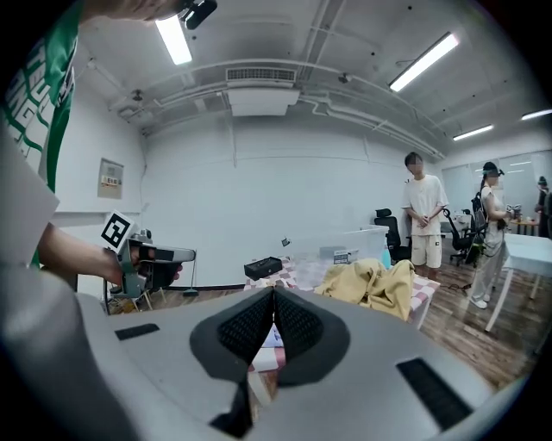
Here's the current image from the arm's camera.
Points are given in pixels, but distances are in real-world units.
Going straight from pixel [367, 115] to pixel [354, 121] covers 0.25 m.
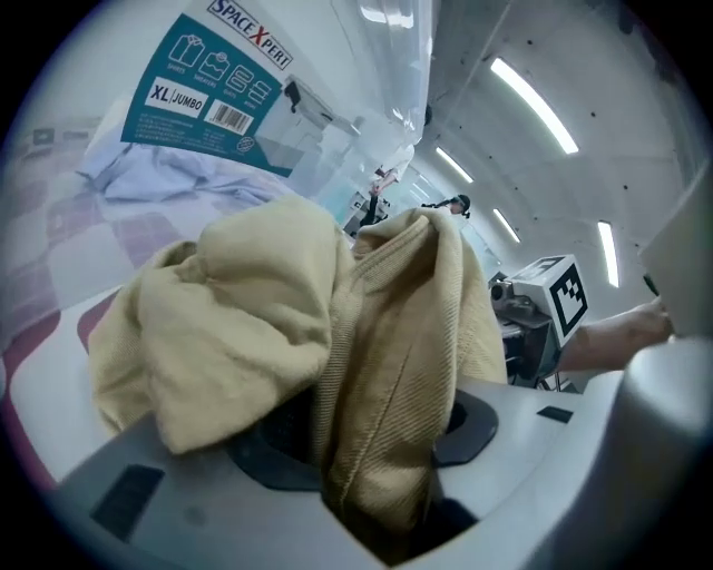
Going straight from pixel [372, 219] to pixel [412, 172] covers 2.78 m.
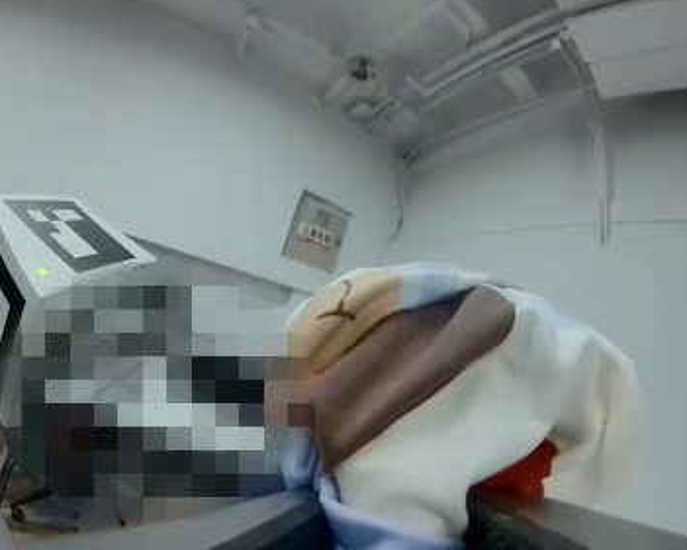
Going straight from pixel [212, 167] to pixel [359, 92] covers 1.23 m.
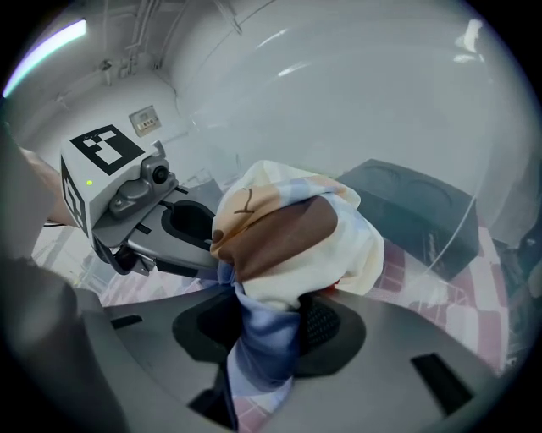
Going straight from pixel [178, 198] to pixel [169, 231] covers 0.04 m.
